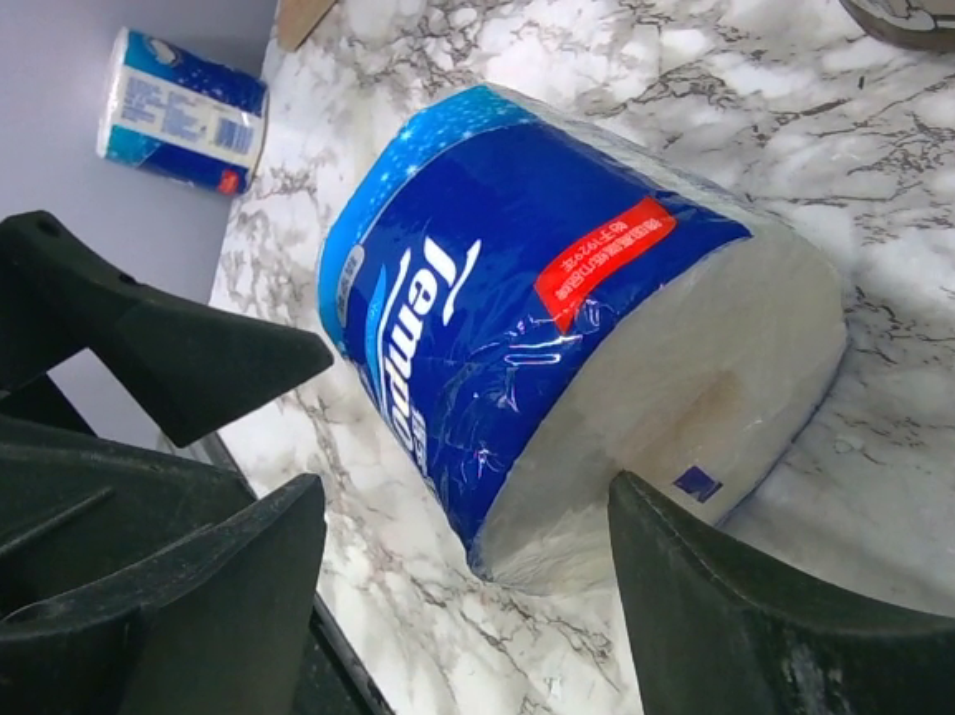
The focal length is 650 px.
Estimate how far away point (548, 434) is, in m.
0.123
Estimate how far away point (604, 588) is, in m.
0.231
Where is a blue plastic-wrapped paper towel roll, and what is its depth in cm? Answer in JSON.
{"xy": [558, 310], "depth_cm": 11.8}
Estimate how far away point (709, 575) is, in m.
0.085
